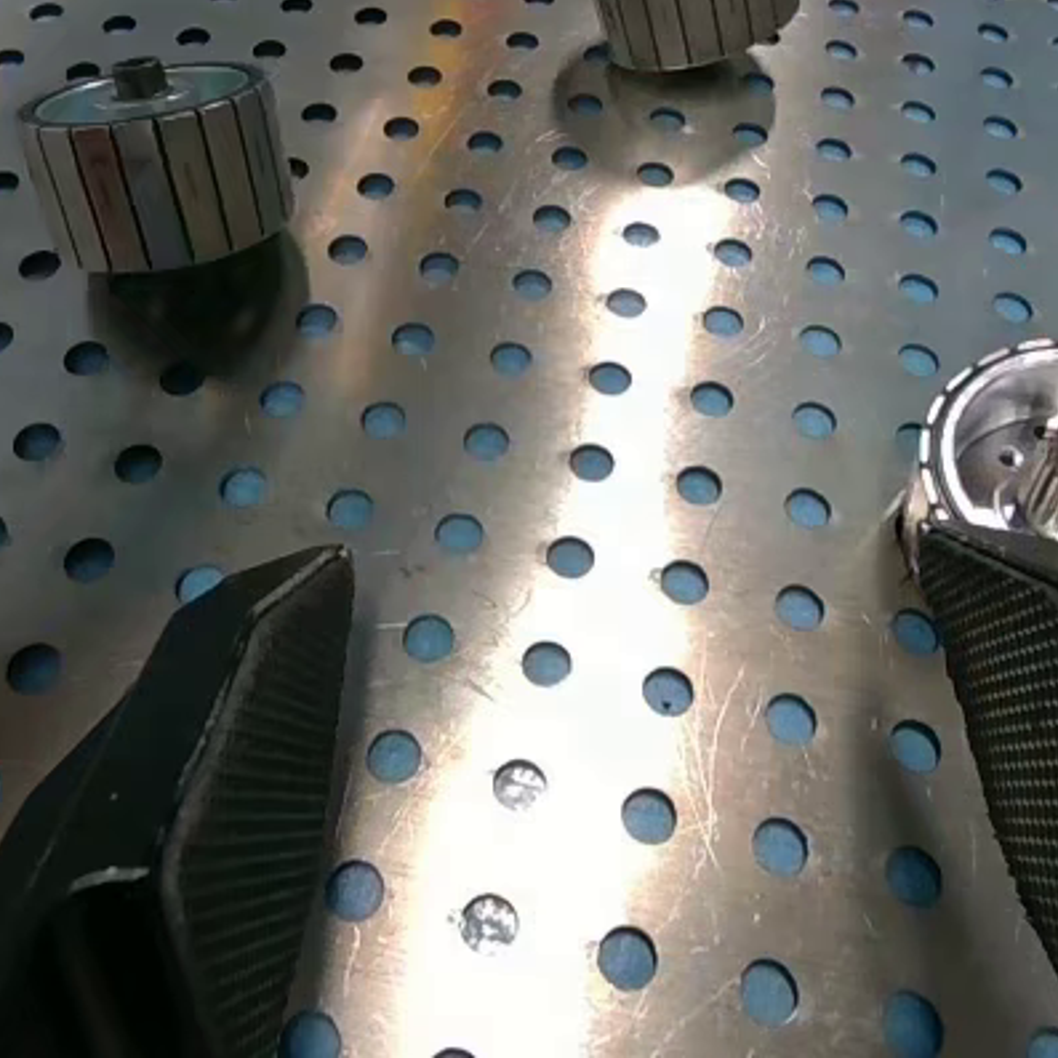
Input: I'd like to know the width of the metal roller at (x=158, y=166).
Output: about 3.4 centimetres
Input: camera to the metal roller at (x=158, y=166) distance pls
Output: about 14.2 centimetres
